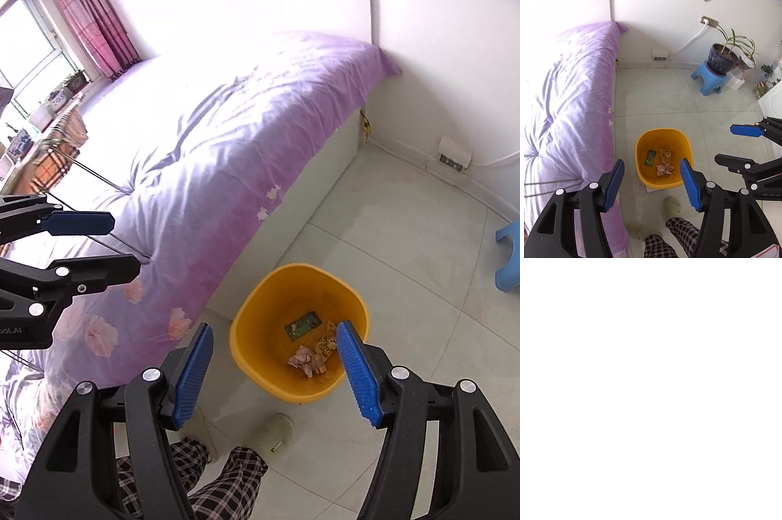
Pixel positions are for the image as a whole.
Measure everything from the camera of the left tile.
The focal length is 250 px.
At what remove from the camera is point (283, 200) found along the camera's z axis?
661mm

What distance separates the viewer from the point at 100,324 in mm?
364

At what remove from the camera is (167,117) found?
627 mm

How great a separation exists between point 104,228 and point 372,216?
2.841ft

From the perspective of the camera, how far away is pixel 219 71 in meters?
0.688

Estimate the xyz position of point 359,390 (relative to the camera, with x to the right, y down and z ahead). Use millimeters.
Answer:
(38, 51, 80)

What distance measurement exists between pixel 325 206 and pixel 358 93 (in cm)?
44.4

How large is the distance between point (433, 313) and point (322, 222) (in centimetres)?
50.7

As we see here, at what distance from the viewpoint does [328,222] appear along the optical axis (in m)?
0.866

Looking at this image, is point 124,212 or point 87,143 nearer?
point 124,212

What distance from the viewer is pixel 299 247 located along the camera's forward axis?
85.5 centimetres

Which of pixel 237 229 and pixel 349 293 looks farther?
pixel 237 229

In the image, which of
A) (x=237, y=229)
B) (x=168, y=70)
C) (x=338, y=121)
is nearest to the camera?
(x=237, y=229)

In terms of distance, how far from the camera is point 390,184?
0.866 metres

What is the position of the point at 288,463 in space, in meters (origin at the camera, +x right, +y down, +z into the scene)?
(0.075, 0.636, 0.570)

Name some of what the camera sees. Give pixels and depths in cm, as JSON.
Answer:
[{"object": "purple cover", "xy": [205, 160], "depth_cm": 43.1}, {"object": "yellow bin", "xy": [250, 312], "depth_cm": 44.3}, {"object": "orange snack packet", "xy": [326, 343], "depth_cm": 53.8}, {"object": "green wrapper", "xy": [303, 325], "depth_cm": 59.8}]

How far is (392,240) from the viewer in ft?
2.547

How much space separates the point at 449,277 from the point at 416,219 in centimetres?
25.4
